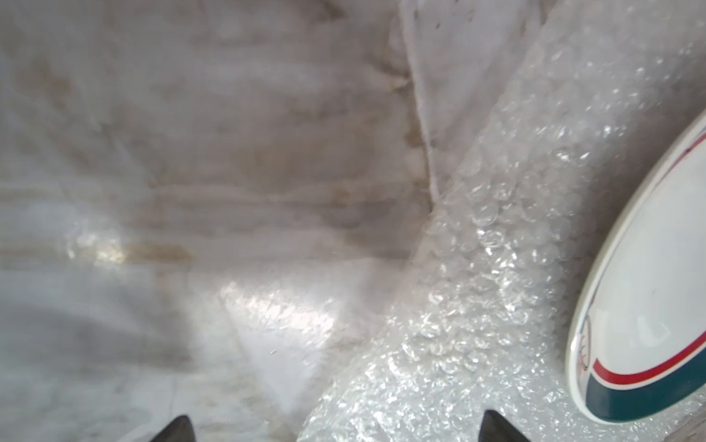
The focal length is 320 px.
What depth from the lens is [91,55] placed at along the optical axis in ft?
0.229

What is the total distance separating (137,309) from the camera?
3.54 inches

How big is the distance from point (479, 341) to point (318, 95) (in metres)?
0.119

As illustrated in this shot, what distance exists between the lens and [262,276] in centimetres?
10.0

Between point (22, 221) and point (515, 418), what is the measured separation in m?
0.229

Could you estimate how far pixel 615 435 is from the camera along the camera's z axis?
0.233 metres

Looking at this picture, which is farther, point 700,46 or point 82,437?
point 700,46

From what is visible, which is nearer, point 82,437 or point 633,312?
point 82,437

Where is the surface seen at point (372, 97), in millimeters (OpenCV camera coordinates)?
(6, -33, 94)

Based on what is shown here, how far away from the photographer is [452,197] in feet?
0.375

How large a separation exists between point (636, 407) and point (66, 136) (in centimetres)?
29.1

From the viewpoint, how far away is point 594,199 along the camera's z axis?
137mm

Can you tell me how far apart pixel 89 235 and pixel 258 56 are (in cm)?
6.2

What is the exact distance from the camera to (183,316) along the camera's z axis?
0.095m

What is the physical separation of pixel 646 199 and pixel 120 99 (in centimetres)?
17.4

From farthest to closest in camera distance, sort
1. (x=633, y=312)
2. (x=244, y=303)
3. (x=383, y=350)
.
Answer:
(x=633, y=312) → (x=383, y=350) → (x=244, y=303)

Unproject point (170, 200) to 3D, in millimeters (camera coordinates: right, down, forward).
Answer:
(-50, -5, 84)

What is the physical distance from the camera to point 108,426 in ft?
0.323

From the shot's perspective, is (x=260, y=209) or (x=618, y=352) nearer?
(x=260, y=209)

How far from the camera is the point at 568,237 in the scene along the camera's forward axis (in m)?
0.138

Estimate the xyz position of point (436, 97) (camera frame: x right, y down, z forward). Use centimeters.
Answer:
(2.5, -3.5, 10.1)

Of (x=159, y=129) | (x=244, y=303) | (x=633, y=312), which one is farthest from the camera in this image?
(x=633, y=312)

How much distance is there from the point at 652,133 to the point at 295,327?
0.519 feet
